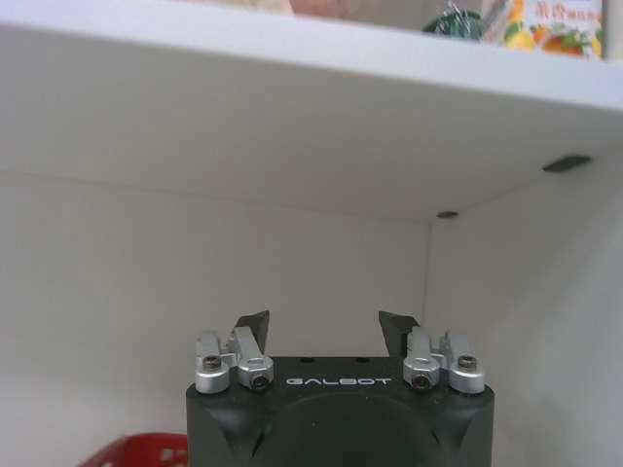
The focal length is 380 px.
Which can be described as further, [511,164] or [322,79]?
[511,164]

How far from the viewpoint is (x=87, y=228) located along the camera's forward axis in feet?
1.142

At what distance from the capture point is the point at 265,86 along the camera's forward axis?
144mm

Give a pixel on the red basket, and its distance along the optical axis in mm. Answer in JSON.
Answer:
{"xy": [146, 450], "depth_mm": 309}

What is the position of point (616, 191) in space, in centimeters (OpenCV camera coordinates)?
(12.8, -1.9, 15.5)

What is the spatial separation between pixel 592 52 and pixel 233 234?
0.927 feet

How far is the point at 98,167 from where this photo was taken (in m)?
0.296

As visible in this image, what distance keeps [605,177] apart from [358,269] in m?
0.220

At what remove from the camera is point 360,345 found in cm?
35.0

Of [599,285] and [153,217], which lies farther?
[153,217]

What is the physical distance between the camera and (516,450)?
0.647ft

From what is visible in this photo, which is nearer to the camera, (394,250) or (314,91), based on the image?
(314,91)

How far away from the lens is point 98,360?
1.100 ft

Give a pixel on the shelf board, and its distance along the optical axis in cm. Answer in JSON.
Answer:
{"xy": [292, 106], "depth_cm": 15.8}

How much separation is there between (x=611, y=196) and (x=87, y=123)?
0.254 meters

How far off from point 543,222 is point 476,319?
3.39 inches

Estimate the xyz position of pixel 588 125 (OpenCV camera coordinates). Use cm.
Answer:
(10.8, -4.3, 14.4)

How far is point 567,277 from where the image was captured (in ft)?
0.580

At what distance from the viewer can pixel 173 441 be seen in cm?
31.9
